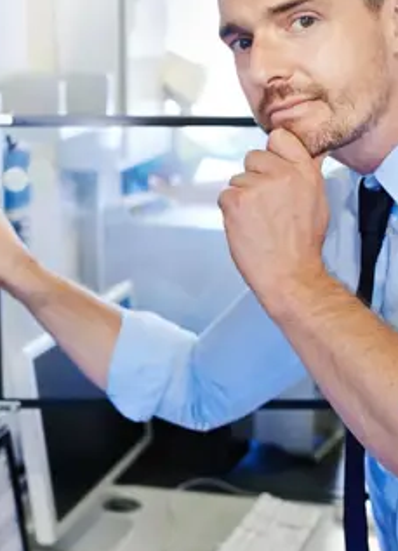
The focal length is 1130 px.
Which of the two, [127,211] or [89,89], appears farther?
[89,89]

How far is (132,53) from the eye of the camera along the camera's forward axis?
254cm

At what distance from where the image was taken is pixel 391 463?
0.85m

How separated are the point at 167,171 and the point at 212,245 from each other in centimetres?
18

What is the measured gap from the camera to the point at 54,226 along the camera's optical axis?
6.59ft

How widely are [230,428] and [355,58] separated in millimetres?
1189

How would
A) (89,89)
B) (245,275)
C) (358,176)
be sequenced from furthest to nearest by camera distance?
(89,89)
(358,176)
(245,275)

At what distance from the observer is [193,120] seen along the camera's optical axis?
5.16 ft

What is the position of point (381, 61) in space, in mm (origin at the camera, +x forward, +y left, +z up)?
(1051, -169, 197)

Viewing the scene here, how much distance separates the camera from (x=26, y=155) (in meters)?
1.71

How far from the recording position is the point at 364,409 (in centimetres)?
84

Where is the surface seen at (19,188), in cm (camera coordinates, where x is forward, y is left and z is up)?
(148, 23, 11)

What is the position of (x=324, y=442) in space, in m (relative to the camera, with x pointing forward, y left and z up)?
(2.13, -0.24, -0.32)

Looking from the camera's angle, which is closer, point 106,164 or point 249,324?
point 249,324

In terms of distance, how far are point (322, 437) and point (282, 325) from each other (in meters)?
1.26

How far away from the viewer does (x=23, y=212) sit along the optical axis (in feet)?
5.57

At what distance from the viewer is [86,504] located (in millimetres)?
1843

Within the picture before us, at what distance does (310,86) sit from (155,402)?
47 centimetres

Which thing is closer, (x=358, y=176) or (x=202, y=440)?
(x=358, y=176)

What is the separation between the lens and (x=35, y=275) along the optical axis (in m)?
1.29

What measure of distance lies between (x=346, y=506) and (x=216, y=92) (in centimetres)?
164

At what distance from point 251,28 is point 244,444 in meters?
1.22

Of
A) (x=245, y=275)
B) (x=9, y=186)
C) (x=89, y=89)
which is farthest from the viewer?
(x=89, y=89)
